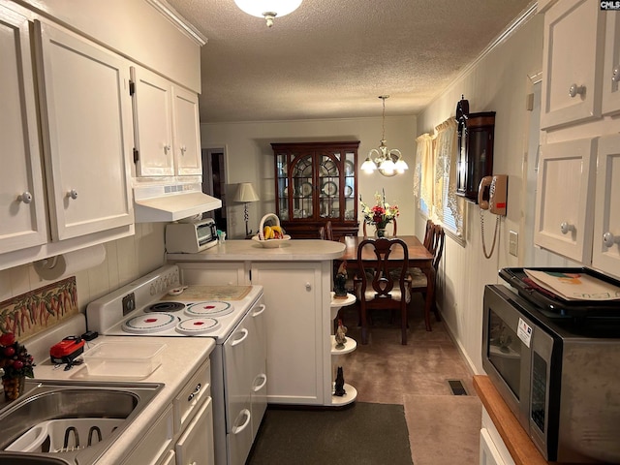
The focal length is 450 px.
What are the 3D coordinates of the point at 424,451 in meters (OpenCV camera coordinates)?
(0.65, 1.24, 2.52)

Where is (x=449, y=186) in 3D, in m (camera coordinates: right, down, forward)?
(1.20, -0.40, 3.84)

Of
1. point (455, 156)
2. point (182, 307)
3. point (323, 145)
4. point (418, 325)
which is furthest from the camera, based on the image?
point (323, 145)

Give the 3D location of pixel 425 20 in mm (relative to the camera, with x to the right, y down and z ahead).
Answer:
(622, -1137, 2398)

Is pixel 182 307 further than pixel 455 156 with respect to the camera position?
No

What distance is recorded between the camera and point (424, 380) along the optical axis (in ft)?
11.1

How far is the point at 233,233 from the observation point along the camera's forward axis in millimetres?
6973

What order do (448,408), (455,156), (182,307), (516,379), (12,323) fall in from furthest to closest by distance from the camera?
(455,156) > (448,408) > (182,307) > (12,323) > (516,379)

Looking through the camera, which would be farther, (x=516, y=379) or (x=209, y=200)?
(x=209, y=200)

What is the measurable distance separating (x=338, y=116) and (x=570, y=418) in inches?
223

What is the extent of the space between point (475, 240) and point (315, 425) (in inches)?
70.4

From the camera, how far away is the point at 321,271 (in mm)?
2730

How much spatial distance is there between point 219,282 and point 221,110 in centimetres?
338

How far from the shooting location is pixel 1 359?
131cm

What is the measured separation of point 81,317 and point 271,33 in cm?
180

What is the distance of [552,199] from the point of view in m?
1.32

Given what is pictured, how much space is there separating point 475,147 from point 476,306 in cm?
117

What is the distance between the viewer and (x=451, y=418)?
2.84 m

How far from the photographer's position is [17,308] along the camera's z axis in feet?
5.19

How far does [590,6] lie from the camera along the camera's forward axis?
1.11m

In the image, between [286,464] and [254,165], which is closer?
[286,464]

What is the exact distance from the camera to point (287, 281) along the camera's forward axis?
2.77 m

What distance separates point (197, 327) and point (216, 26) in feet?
5.26
